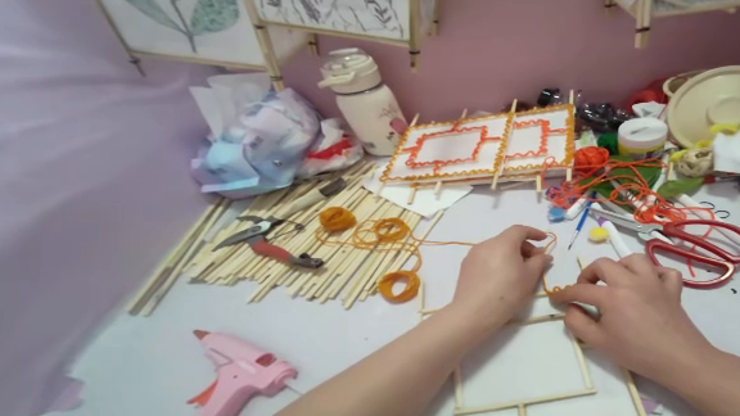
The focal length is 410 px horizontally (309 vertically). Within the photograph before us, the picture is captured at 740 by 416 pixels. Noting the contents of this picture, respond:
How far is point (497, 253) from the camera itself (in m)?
0.32

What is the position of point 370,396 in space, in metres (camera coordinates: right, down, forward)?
(0.001, 0.155, 0.258)

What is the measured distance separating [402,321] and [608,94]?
49.4 centimetres

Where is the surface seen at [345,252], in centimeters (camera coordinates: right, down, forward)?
(-2.3, 6.9, 49.6)

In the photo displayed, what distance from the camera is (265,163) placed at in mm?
610

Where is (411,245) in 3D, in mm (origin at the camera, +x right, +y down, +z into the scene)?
(47, 56, 468)

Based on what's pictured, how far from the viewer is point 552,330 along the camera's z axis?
0.31 m

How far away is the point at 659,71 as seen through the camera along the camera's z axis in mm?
498

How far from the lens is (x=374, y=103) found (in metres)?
0.60

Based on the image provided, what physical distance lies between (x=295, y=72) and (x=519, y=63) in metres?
0.32

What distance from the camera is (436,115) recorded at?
678 mm

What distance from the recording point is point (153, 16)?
1.680 feet

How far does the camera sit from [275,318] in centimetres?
45.8

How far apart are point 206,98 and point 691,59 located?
0.62 metres

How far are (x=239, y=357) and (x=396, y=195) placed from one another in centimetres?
28.4

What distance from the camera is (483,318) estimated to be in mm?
291

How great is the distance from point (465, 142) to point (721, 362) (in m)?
0.43

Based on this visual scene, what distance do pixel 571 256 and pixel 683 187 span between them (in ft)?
0.59
